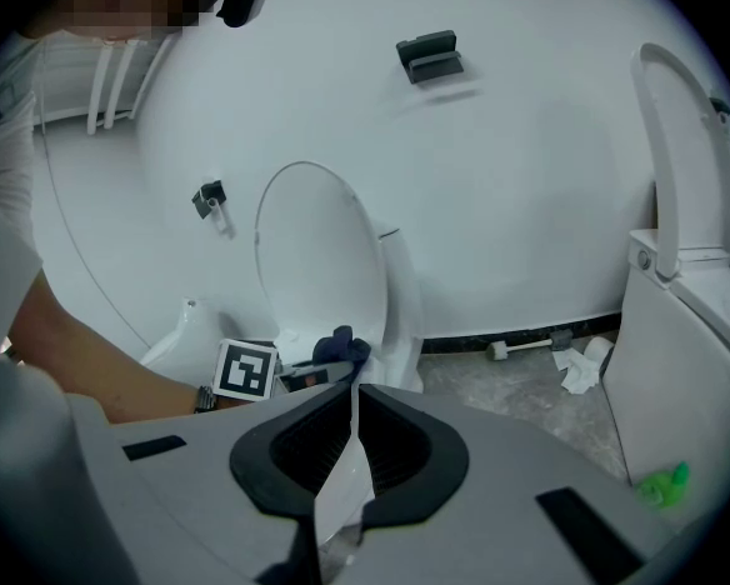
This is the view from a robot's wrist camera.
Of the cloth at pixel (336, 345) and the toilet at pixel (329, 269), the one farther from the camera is the toilet.
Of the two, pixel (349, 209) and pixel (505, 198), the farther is pixel (505, 198).
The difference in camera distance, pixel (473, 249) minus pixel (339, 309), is 15.9 centimetres.
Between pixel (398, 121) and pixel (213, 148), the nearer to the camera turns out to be pixel (398, 121).
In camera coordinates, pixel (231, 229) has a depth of 85.7 centimetres.
